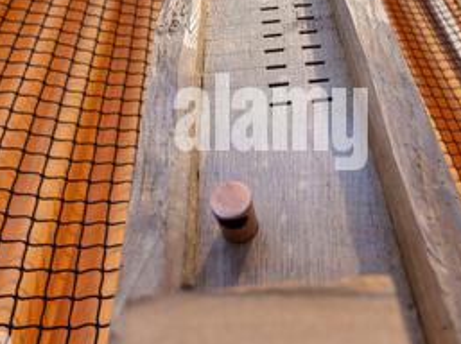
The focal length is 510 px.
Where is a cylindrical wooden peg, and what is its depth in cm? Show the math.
Location: (234, 212)
Edge pixels: (223, 181), (244, 240)
Span in pixels = √((244 − 223)² + (240 − 181)²) = 63 px
Real span ≈ 6.2 cm
Depth = focal length × real span ÷ span in pixels = 510 × 6.2 ÷ 63 = 50.2 cm
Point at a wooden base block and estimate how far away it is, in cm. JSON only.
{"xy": [269, 341], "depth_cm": 40.0}
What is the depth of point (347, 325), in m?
0.407
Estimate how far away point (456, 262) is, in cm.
48.0
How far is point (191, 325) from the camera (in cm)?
41.0
